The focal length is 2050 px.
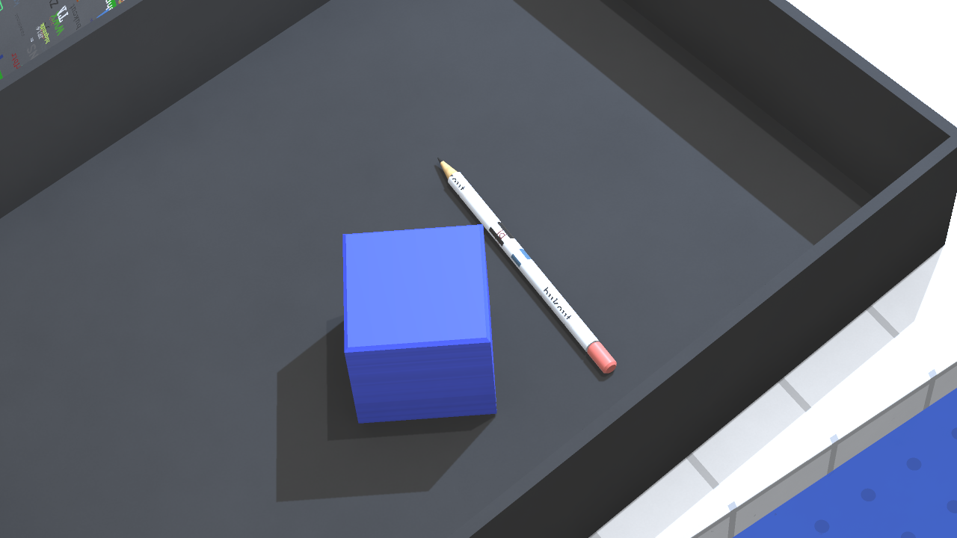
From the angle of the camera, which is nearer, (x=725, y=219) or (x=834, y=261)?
(x=834, y=261)

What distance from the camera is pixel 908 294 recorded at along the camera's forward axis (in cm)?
87.4

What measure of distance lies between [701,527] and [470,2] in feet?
0.972

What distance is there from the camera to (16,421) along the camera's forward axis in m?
0.858

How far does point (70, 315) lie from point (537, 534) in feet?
0.792

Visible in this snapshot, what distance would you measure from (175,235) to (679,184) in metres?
0.225

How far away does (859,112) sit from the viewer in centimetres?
86.9

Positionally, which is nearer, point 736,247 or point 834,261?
point 834,261

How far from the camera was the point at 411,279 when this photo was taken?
0.818 m

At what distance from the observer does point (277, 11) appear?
96.2 cm

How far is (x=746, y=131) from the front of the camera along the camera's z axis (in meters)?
0.925

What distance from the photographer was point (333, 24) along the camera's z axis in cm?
97.5

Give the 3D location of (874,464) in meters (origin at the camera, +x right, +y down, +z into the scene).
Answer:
(0.350, 0.173, 1.811)

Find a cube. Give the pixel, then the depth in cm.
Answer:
[418, 323], 80.6 cm

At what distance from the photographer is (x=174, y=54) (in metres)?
0.931

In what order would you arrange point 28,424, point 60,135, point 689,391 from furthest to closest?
point 60,135
point 28,424
point 689,391

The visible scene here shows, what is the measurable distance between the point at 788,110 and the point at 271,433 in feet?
0.891

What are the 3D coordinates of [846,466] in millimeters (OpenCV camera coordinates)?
(326, 175, 1811)
